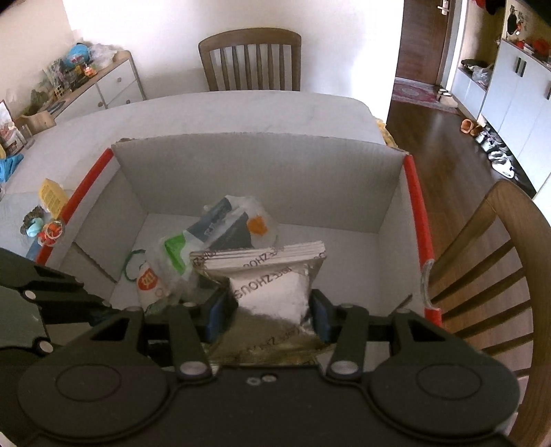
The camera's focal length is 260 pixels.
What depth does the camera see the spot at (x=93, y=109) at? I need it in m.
0.786 metres
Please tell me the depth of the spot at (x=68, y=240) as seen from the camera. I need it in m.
0.171 metres
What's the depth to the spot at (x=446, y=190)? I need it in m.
1.248 metres
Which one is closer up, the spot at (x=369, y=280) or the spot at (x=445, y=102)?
the spot at (x=369, y=280)
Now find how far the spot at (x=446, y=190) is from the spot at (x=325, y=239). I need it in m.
1.427 metres
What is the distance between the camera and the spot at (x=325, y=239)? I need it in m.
0.251 metres
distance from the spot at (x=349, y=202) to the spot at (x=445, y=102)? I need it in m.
2.600 metres
